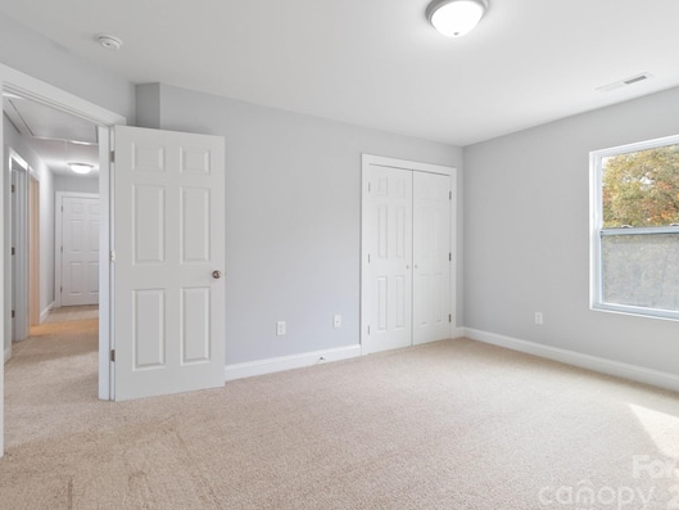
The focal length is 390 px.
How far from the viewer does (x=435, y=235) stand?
480 cm

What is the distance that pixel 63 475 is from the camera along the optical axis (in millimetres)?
2019

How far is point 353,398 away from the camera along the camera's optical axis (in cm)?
300

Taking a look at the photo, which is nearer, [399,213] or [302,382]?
[302,382]

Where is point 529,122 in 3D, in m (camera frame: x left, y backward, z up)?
(-2.00, -4.00, 1.39)

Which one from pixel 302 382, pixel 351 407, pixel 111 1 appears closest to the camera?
pixel 111 1

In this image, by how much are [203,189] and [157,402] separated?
1.67m

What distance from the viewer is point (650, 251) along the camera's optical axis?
328cm

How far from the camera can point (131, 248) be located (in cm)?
301

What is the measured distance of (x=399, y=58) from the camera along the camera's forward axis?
272 centimetres

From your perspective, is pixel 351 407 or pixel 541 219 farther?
pixel 541 219

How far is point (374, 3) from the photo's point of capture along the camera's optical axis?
6.92 feet

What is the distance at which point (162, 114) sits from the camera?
3193 mm

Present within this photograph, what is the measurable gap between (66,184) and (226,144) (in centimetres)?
612

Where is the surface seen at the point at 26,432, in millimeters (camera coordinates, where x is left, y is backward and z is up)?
(1951, -2501, -1107)

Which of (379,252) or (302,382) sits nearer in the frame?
(302,382)

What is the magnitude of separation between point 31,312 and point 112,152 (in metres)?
4.16

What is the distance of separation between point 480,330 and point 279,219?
9.51ft

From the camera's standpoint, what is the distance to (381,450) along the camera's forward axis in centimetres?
222

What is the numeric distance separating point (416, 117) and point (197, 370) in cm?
313

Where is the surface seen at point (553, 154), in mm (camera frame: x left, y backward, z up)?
(-2232, -3953, 1040)

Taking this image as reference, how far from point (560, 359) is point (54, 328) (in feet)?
21.7

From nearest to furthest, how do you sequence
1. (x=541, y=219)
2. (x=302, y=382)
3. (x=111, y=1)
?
(x=111, y=1) < (x=302, y=382) < (x=541, y=219)
